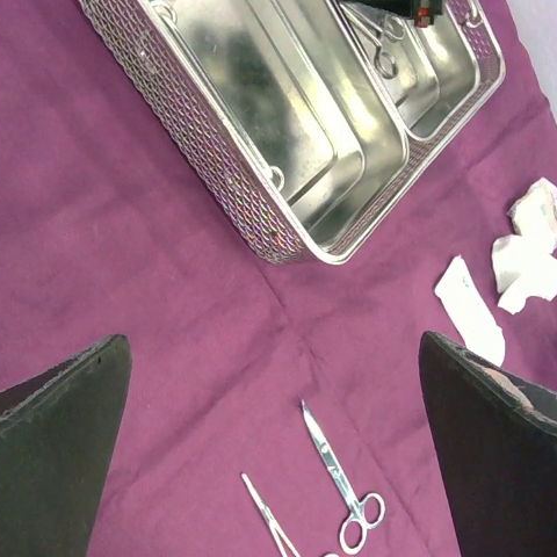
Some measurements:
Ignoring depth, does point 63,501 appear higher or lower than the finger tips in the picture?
lower
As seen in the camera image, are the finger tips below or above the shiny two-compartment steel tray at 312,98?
below
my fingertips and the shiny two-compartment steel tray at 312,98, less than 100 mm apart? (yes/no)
no
